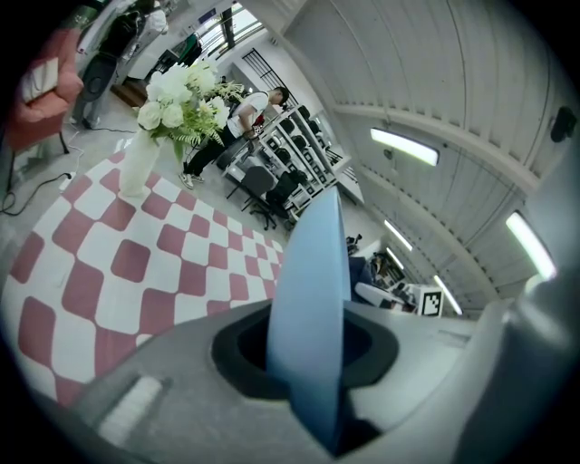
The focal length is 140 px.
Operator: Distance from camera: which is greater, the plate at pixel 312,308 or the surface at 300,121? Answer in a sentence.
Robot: Seen from the camera, of the plate at pixel 312,308 and the surface at 300,121 the further one is the surface at 300,121.
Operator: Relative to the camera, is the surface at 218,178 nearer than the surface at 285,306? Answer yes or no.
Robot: No
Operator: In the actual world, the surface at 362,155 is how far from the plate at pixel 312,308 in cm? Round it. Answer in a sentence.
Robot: The segment joining the surface at 362,155 and the plate at pixel 312,308 has a length of 414 cm.
